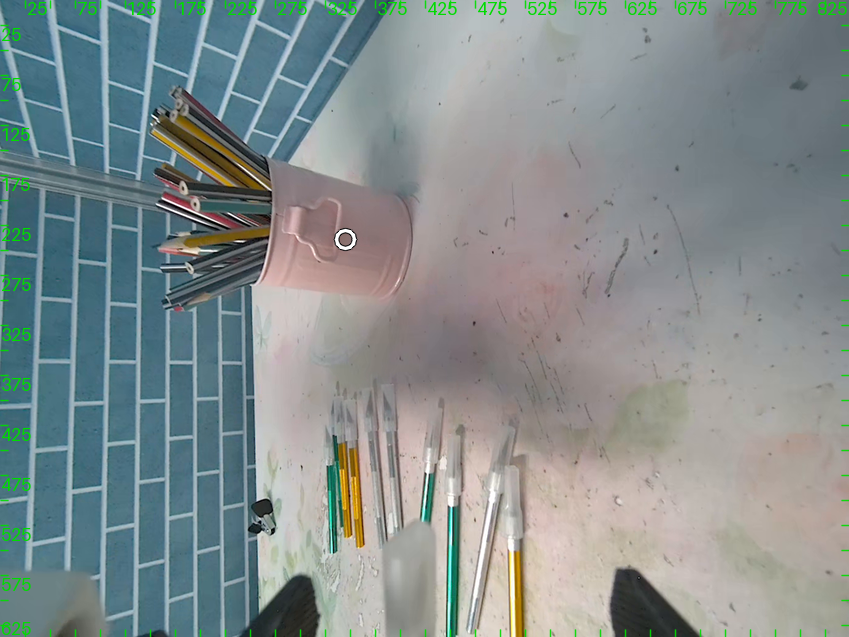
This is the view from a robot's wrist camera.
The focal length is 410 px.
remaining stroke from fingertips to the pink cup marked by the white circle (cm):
26
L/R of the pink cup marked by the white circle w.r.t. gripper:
left
